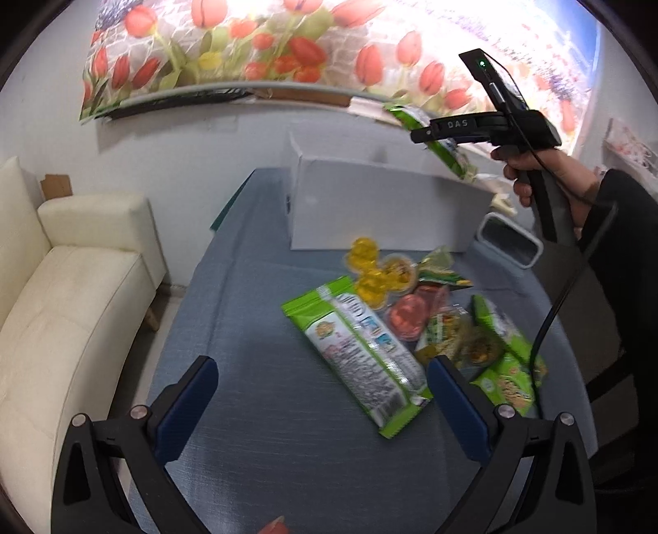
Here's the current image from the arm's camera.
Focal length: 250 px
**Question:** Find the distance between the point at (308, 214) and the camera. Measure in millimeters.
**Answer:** About 271 millimeters.

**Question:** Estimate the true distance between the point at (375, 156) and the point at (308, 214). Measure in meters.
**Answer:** Roughly 0.249 meters in a straight line.

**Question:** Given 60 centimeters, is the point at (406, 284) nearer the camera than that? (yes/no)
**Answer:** Yes

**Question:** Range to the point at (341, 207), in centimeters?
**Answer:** 27.1 centimeters, roughly.

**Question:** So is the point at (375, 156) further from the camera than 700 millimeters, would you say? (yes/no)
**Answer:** No

